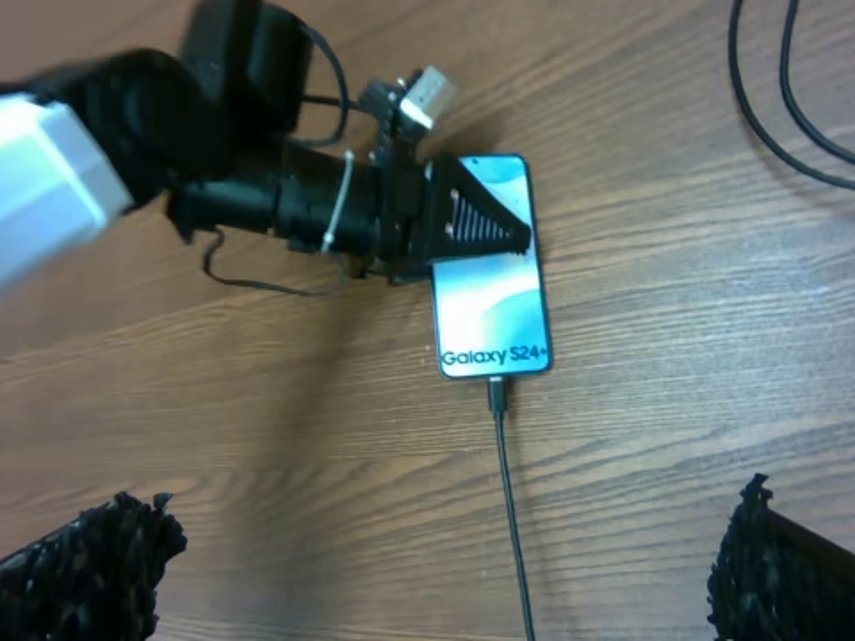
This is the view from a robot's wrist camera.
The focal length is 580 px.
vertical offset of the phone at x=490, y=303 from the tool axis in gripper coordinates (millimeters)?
Down 84 millimeters.
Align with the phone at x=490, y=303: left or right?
Right!
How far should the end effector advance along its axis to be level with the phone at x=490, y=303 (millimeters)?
Roughly 293 millimeters.
